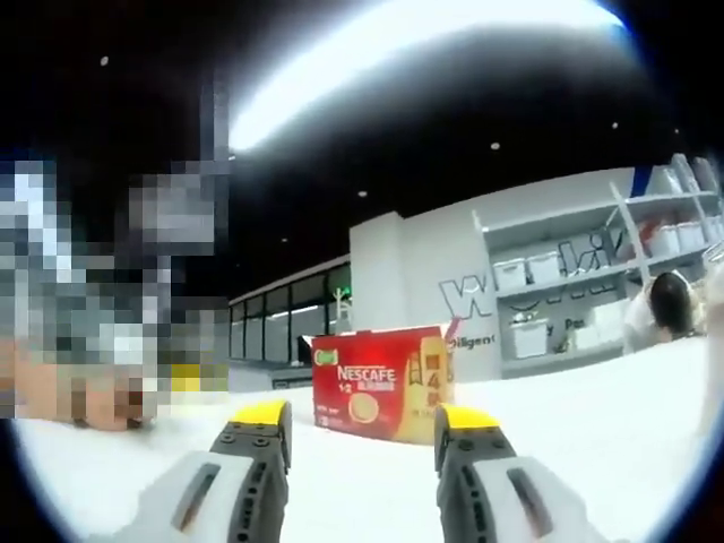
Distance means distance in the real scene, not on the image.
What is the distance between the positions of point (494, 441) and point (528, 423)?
322 millimetres

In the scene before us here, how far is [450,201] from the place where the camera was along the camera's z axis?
8.687 feet

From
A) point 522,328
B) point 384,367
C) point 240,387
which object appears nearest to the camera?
point 384,367

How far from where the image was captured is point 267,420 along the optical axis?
86mm

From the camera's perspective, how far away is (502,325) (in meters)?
2.082

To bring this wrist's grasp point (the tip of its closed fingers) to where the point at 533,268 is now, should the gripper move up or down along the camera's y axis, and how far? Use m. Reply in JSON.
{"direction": "up", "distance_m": 0.247}

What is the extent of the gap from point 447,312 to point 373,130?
6.445 ft

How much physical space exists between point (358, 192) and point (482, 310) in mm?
1860

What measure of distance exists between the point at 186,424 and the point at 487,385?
2.590 ft

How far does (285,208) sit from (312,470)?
2.912m

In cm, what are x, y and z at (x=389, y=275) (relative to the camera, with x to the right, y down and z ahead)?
(31.5, -19.3, 273.8)

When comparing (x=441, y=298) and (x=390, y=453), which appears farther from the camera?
(x=441, y=298)

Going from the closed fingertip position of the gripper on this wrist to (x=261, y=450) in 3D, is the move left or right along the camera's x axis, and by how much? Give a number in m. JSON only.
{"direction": "left", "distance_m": 0.045}

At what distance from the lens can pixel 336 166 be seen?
212.3 cm

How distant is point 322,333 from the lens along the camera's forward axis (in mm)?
4130

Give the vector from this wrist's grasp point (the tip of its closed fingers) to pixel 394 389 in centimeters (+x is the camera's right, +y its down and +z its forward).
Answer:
(3.4, 8.4, 19.3)

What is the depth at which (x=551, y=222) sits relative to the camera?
1538mm

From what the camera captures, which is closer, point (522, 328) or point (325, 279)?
point (522, 328)

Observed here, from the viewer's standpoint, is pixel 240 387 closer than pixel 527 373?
No

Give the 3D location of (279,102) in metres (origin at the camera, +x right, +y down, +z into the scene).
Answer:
(-0.598, -1.384, 1.259)

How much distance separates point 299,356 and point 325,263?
1.784 meters

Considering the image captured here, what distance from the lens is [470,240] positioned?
2.459 metres

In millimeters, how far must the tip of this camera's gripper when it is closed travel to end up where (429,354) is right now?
193

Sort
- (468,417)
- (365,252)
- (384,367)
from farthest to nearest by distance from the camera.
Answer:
(365,252)
(384,367)
(468,417)

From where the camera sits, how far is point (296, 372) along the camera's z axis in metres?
2.304

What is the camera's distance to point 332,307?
4.095 m

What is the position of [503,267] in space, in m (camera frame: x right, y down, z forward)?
(1.149, -0.201, 1.697)
